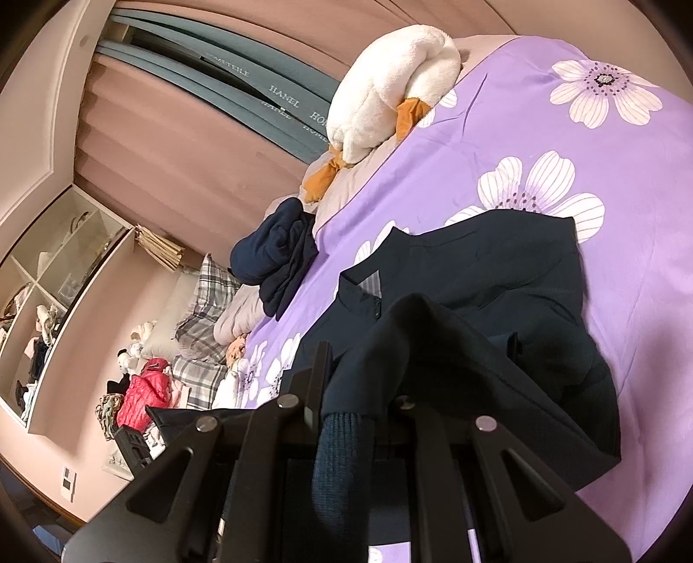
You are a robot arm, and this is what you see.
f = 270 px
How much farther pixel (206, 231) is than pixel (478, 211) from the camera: 127.0 cm.
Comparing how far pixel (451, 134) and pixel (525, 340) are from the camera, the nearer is pixel (525, 340).
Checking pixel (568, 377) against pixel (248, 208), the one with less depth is pixel (568, 377).
